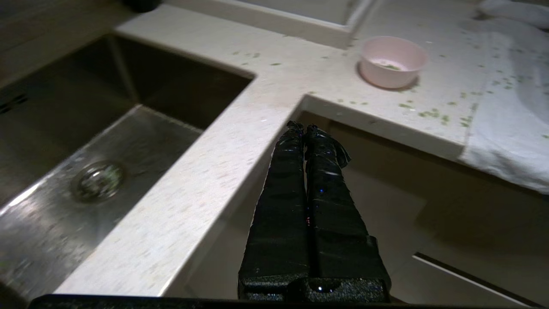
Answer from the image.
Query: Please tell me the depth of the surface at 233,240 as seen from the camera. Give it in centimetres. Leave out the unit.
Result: 42.6
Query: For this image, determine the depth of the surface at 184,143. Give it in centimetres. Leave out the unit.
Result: 69.5
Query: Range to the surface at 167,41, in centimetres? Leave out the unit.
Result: 59.2
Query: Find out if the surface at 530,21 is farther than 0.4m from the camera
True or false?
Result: True
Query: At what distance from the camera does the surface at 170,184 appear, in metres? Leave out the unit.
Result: 0.363
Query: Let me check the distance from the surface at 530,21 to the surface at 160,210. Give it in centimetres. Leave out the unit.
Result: 88.3
